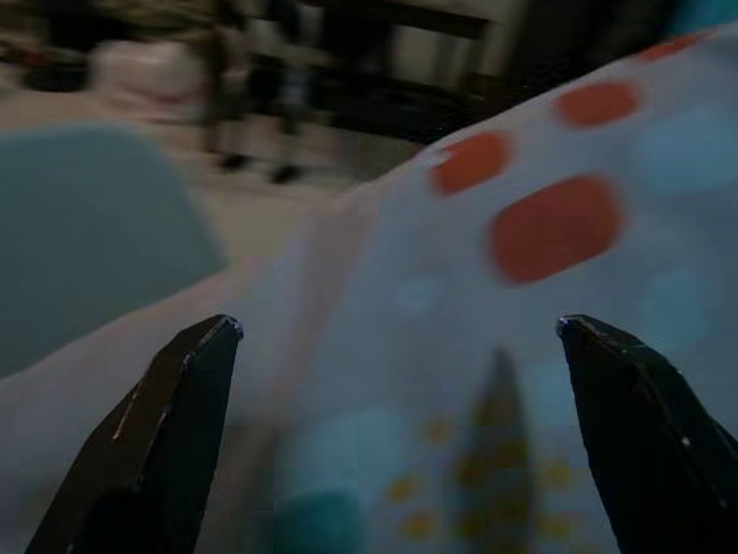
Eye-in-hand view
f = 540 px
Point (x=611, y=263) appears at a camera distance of 13.3 cm.
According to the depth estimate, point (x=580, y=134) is 14.5 cm from the camera.
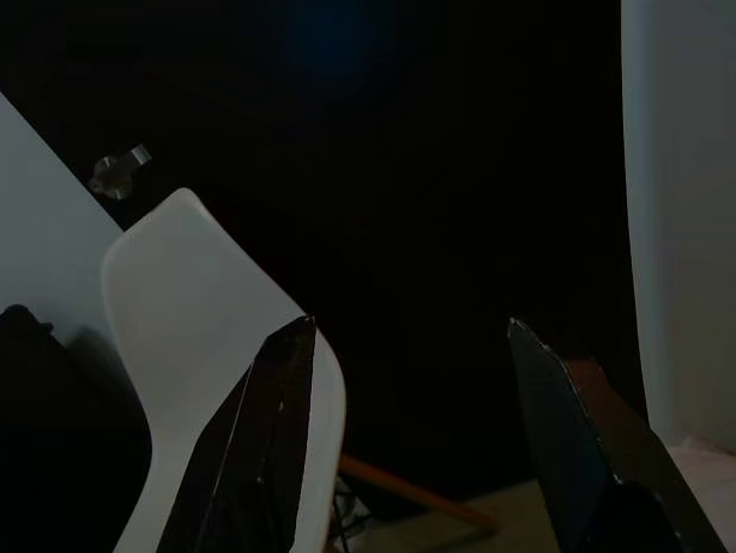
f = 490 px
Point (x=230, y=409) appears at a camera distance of 8.0 cm.
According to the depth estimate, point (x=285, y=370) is 8.8 cm from the camera.
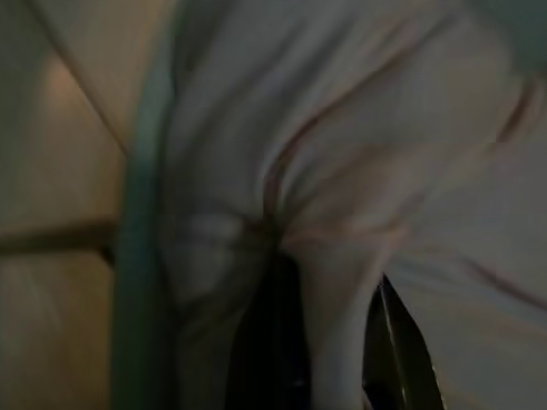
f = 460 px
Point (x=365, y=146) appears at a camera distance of 11.0 cm.
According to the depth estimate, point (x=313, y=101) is 11.6 cm from the camera.
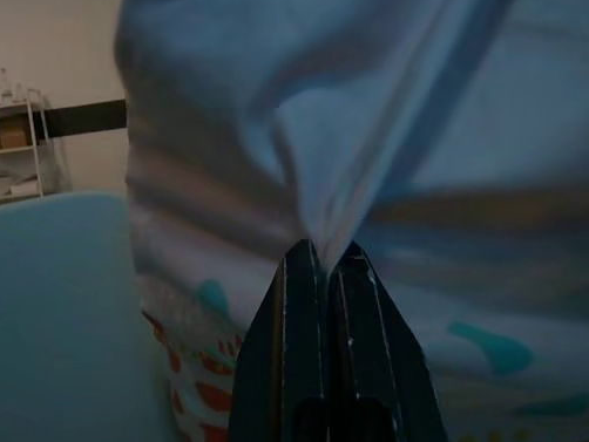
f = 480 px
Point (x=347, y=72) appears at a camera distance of 11.7 cm.
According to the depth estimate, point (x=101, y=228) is 35.1 cm from the camera.
